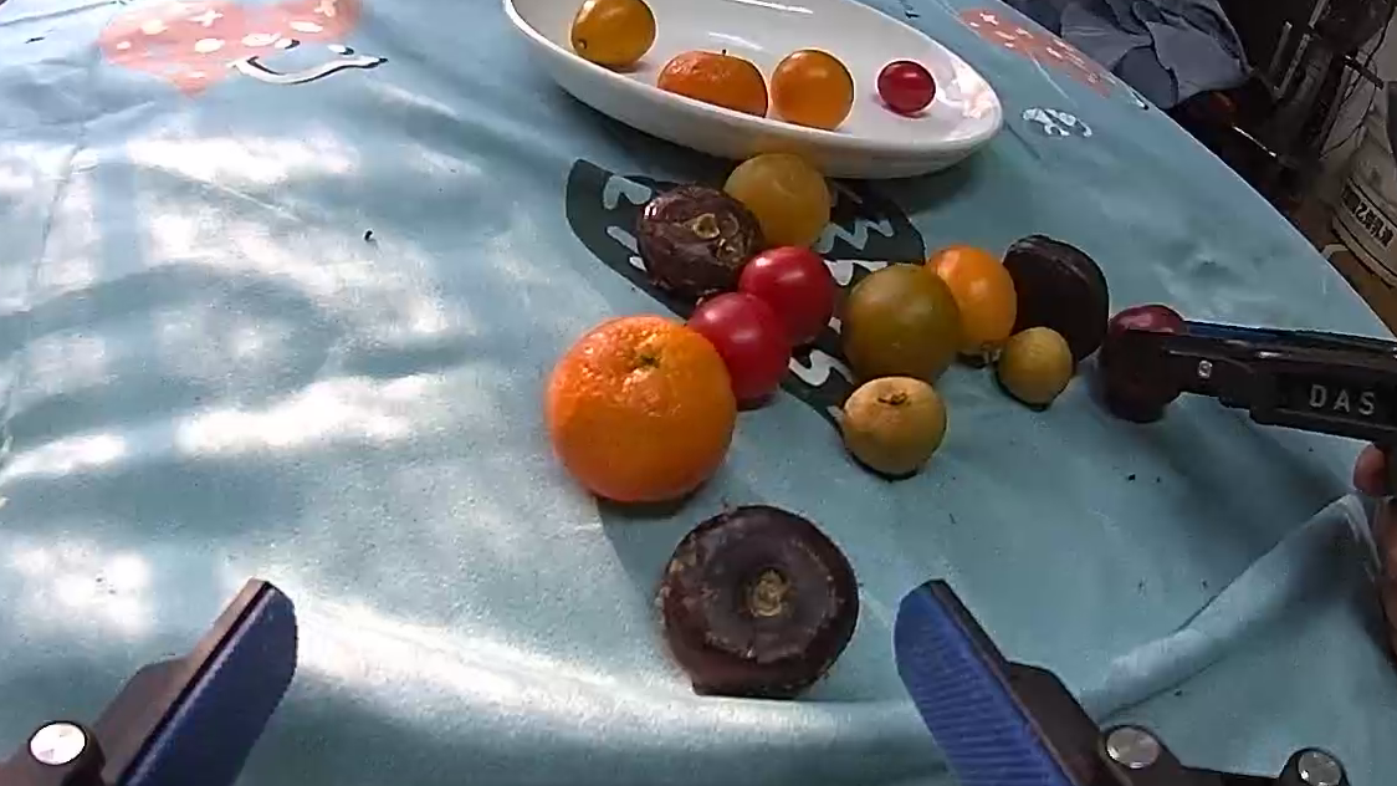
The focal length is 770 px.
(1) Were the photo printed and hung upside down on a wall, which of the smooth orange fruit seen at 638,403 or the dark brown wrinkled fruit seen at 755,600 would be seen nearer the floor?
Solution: The smooth orange fruit.
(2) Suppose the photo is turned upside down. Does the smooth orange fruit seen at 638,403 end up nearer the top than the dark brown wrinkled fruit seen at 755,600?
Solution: No.
